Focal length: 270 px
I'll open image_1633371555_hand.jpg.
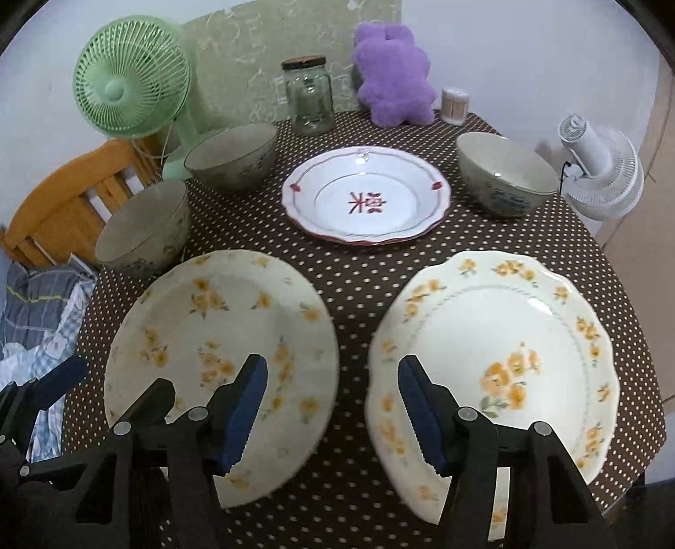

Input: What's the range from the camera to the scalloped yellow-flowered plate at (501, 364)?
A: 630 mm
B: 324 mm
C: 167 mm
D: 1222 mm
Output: C
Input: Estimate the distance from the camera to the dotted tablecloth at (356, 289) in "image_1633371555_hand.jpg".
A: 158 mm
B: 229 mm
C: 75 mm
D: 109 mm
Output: B
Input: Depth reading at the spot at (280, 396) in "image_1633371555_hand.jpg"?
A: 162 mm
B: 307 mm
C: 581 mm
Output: A
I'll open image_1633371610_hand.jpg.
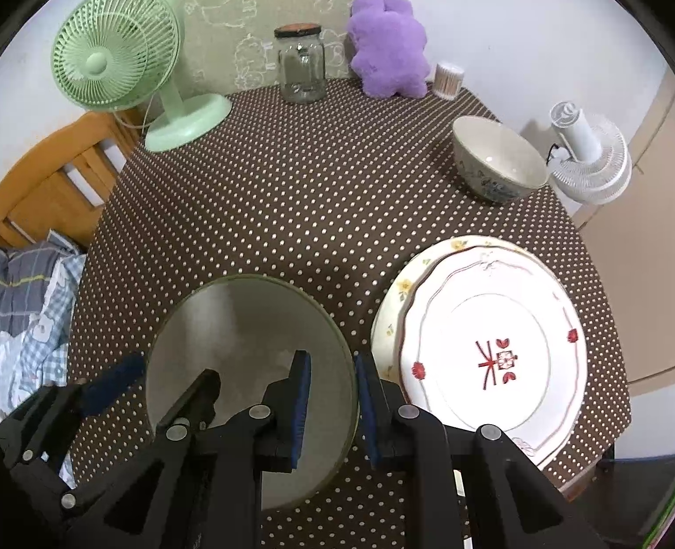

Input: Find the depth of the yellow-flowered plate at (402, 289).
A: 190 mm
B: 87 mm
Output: A
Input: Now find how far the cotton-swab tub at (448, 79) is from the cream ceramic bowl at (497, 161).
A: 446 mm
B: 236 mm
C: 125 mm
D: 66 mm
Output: B
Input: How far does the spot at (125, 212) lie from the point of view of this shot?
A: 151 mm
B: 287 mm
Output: B
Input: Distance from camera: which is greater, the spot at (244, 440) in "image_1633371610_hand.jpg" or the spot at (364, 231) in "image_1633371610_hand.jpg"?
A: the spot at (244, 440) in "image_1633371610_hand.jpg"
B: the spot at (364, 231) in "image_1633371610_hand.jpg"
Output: B
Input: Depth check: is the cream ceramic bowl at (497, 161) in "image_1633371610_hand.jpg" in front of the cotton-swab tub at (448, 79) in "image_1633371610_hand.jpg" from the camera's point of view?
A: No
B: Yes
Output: B
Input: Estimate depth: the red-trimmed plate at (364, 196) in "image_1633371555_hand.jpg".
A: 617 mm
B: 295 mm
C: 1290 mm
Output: B
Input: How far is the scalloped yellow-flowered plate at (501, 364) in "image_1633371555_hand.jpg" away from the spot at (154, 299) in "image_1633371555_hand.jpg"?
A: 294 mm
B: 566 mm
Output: A
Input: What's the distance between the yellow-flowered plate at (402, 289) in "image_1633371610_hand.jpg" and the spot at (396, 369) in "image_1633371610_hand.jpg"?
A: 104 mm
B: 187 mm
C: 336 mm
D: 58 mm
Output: D
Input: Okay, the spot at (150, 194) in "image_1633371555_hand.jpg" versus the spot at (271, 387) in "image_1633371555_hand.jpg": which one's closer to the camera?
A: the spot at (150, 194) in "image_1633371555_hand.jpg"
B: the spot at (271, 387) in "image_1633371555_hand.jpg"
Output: B
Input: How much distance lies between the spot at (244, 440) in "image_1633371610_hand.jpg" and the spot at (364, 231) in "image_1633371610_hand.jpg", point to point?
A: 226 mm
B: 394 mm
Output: A
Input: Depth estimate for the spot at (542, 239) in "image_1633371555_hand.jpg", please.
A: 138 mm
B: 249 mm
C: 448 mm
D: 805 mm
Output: B
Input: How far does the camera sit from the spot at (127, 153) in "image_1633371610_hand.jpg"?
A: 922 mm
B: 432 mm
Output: B
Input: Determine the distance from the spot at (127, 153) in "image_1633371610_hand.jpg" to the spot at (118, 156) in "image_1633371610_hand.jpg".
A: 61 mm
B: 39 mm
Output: A
